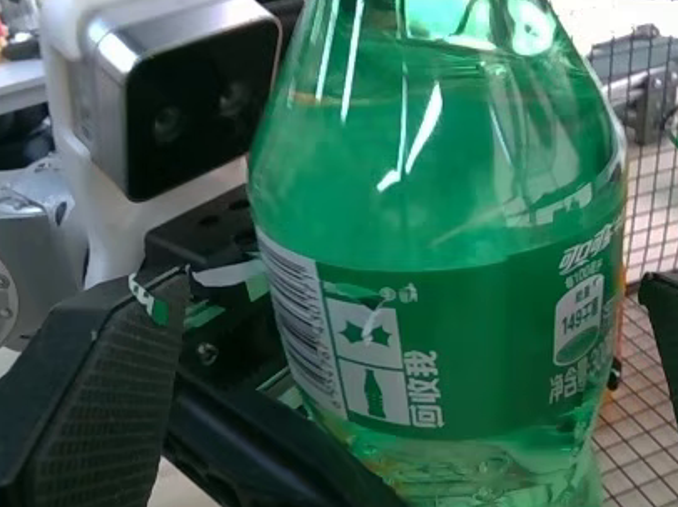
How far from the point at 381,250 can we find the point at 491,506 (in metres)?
0.055

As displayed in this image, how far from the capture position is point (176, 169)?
0.141 m

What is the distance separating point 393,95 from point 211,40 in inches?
2.11

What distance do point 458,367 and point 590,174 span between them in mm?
35

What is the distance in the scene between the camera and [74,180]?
15.1 centimetres

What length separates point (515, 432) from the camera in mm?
108

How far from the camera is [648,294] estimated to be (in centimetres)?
10.0

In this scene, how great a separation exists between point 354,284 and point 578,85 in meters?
0.044

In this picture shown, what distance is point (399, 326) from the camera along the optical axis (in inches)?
3.82

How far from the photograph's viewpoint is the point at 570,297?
0.323 ft

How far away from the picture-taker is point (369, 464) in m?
0.116

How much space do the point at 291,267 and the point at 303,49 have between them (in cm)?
3.4

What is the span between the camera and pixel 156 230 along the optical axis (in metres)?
0.154

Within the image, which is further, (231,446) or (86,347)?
(231,446)

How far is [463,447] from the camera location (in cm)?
10.8

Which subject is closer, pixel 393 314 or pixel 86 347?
pixel 86 347

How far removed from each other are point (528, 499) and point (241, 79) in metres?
0.102

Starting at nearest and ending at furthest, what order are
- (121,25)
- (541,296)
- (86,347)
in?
(86,347), (541,296), (121,25)

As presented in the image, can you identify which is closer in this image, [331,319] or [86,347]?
[86,347]

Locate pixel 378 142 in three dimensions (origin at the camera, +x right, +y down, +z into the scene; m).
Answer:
(0.006, -0.016, 0.093)

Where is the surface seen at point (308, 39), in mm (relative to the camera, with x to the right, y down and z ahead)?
(-4, -32, 98)

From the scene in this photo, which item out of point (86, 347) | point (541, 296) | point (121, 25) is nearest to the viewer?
point (86, 347)

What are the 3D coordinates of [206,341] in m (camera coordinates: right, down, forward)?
(-0.028, 0.019, 0.141)
